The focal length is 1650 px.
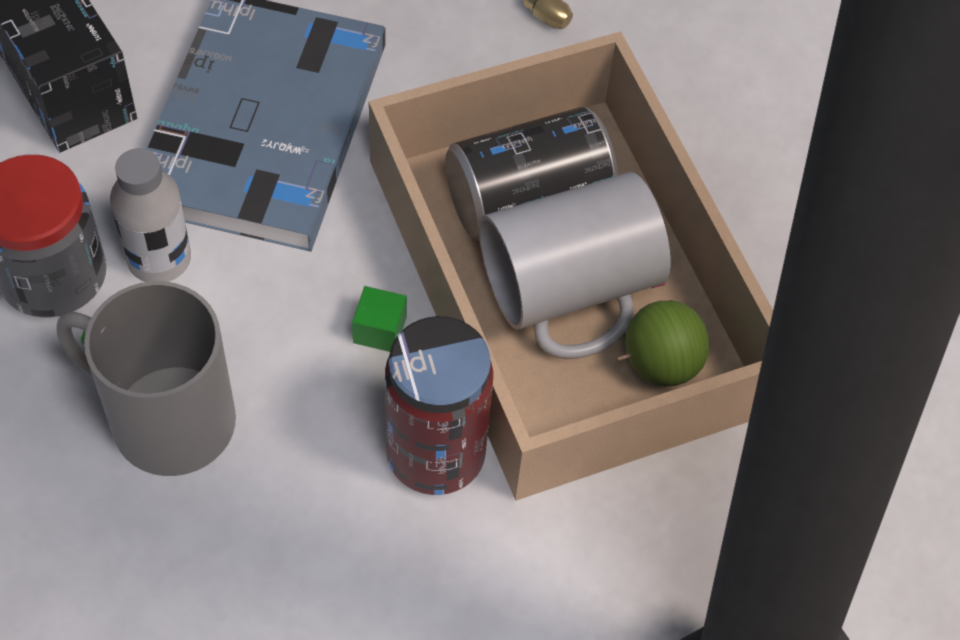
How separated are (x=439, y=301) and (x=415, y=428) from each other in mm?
154

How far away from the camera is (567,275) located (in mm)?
1114

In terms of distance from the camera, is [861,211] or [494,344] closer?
[861,211]

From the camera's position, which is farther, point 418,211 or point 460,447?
point 418,211

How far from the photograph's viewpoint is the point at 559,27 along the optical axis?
4.345ft

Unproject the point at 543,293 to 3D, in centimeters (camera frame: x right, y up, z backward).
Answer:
(4.3, 1.8, -111.4)

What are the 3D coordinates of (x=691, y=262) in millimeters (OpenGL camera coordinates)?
(156, 42, -1218)

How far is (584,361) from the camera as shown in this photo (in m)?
1.176

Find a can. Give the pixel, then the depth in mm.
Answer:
[527, 163], 1174 mm

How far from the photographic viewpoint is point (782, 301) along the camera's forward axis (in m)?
0.651

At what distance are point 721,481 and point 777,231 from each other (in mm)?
216

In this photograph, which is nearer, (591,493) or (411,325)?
(411,325)

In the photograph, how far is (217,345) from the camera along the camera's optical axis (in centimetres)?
104.3

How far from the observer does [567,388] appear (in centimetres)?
116.4

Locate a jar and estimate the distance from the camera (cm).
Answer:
(437, 404), 100.8 cm

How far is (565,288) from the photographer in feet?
3.667

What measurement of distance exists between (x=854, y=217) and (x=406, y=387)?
478 mm

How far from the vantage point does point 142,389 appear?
114.9cm

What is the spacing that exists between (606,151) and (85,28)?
15.44 inches
